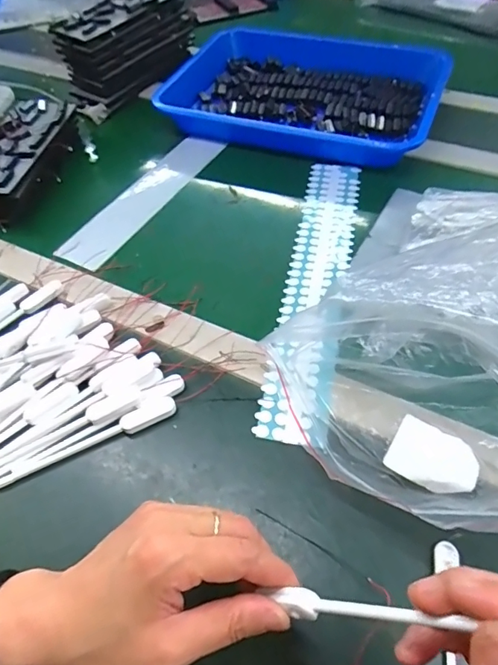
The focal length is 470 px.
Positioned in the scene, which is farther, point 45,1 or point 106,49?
point 45,1

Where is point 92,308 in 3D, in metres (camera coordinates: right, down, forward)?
(-0.148, -0.022, 0.441)

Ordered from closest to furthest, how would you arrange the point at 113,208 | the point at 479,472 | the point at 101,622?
the point at 101,622, the point at 479,472, the point at 113,208

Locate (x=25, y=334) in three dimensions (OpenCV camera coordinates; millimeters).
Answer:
(-204, 1, 427)

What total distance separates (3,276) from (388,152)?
1.526 feet

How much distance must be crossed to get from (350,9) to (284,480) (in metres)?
0.948

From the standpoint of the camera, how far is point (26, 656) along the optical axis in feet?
0.741

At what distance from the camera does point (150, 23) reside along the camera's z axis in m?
0.686

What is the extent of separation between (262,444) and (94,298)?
217mm

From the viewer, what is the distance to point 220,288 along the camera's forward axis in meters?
0.464

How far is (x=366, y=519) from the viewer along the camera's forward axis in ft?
1.047

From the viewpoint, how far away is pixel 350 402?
359mm

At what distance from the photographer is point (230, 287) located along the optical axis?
0.465 meters

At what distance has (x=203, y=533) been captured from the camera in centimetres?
24.1

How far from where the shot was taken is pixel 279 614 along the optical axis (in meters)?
0.233

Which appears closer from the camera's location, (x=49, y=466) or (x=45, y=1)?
(x=49, y=466)

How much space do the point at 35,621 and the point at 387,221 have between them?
0.465 meters

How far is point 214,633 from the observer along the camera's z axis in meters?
0.228

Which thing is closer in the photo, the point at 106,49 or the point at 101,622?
the point at 101,622

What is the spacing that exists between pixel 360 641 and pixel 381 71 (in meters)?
0.719

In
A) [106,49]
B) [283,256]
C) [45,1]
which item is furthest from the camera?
[45,1]

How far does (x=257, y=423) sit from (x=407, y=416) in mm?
116

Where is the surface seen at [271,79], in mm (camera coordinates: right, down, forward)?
(33, -376, 696)
